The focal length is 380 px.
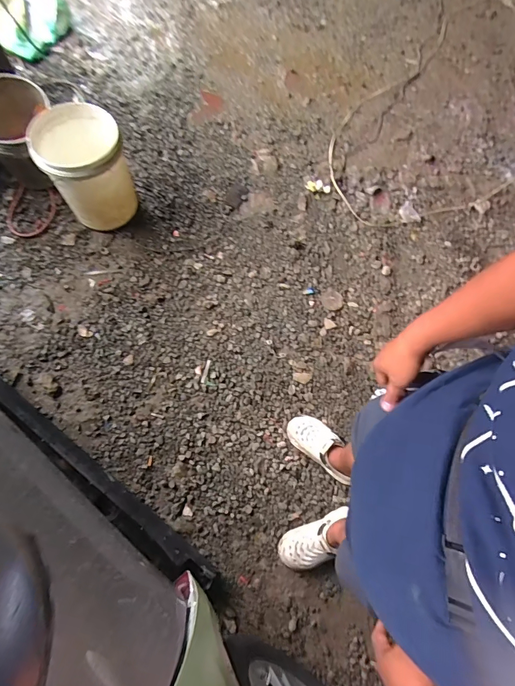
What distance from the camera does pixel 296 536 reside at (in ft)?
4.041

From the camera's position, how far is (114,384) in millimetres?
1404

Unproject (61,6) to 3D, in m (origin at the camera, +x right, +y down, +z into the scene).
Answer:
(-0.977, -1.684, 1.887)

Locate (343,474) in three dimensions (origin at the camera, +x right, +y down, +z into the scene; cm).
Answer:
(29.2, 44.7, 127.9)

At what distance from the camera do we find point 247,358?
1452mm

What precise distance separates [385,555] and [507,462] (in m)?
0.139

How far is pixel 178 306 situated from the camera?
1.507 metres

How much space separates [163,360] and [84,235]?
0.649 m

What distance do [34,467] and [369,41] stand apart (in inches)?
96.54

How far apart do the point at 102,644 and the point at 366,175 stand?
1824mm

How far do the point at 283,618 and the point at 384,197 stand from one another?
1663 mm

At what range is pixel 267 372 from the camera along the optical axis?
1.439m

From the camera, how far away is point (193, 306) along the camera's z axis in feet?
4.939

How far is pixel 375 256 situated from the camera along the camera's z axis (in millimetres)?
1595

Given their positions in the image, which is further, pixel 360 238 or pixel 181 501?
pixel 360 238

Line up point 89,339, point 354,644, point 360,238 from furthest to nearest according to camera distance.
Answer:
point 360,238 → point 89,339 → point 354,644

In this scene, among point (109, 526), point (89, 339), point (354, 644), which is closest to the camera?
point (109, 526)

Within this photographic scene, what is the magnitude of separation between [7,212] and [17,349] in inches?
24.62

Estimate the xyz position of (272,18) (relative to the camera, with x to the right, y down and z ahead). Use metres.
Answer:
(0.078, -1.674, 1.948)

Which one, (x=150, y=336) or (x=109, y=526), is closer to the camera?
(x=109, y=526)

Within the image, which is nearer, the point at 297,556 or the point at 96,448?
the point at 297,556

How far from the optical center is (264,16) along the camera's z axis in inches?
77.11

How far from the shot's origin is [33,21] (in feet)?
6.653
